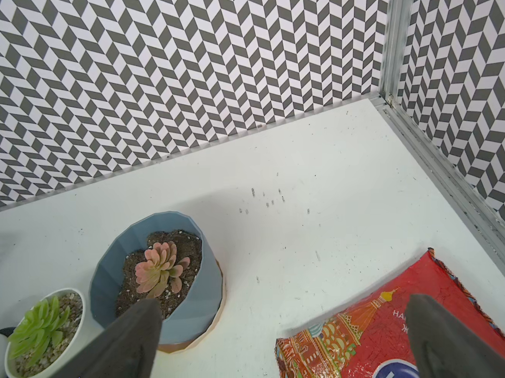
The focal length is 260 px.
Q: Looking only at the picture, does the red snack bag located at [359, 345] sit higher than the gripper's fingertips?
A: No.
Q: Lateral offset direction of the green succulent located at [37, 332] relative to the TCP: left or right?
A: Aligning the TCP with the green succulent located at [37, 332] requires a shift to the left.
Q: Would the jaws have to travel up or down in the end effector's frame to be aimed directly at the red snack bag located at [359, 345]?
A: For pointing at the red snack bag located at [359, 345], the required vertical shift in the end effector's frame is down.
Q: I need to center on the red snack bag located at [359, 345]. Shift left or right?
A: To grasp the red snack bag, the jaws have to slide right.
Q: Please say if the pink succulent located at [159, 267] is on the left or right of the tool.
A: Relative to the end effector, the pink succulent located at [159, 267] falls on the left.
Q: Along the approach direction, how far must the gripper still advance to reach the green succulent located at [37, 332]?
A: Measured along the approach axis, the fingertips are short of the green succulent located at [37, 332] by 0.113 metres.
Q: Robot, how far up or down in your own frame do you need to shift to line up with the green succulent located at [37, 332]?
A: In the gripper's frame, the green succulent located at [37, 332]'s up/down displacement from the approach line is 0.208 metres down.
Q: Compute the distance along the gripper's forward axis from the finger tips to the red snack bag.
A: Along the tool axis, the red snack bag sits beyond the tool tip by 0.104 metres.
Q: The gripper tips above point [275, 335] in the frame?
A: Yes.
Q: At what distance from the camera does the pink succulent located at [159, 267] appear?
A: From the viewpoint of this photo, the pink succulent located at [159, 267] is 0.297 metres away.
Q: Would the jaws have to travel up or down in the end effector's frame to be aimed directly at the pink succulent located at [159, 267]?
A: To aim directly at the pink succulent located at [159, 267], the end effector must shift, in its own frame, down.
